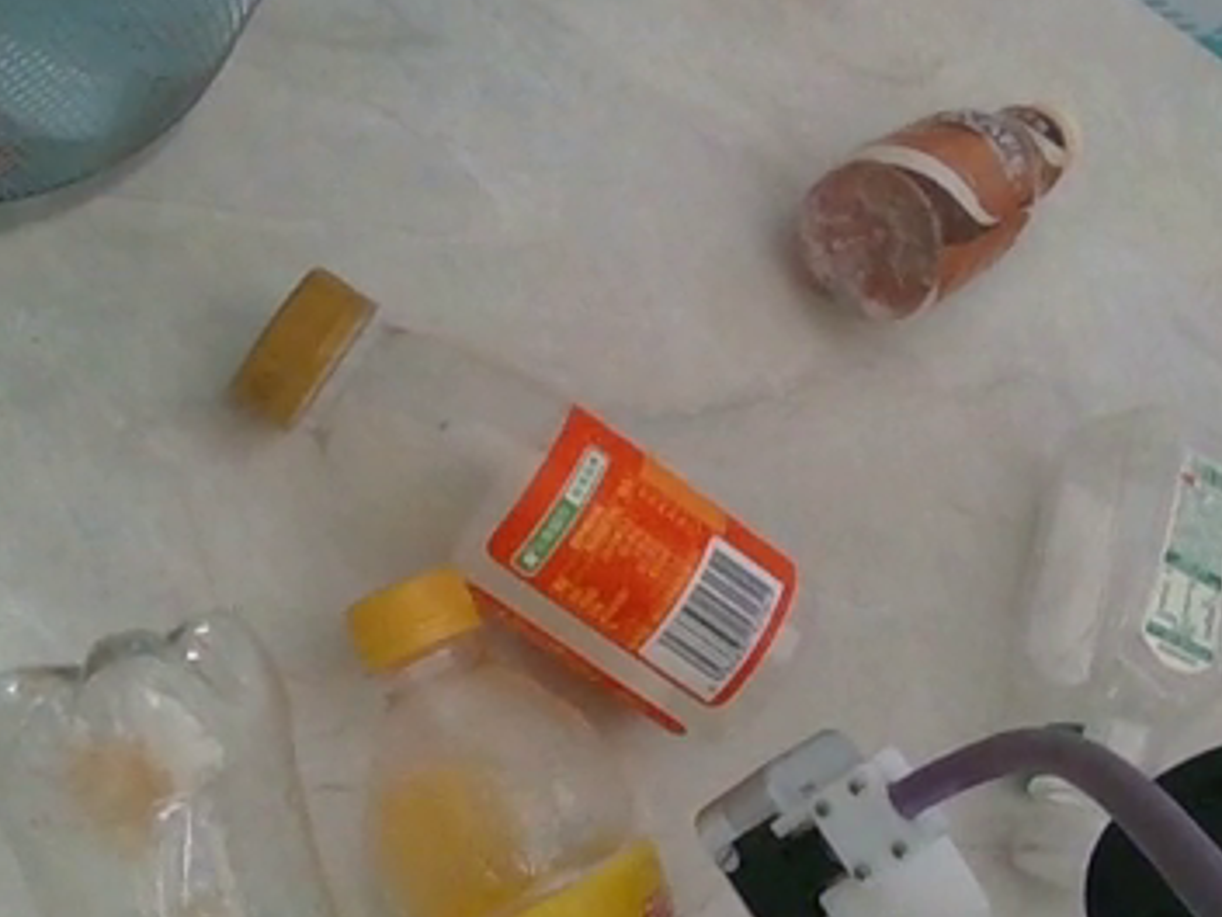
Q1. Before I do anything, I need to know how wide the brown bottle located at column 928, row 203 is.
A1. I'd say 56 mm.

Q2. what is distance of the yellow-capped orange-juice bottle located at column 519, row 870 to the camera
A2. I'd say 325 mm.

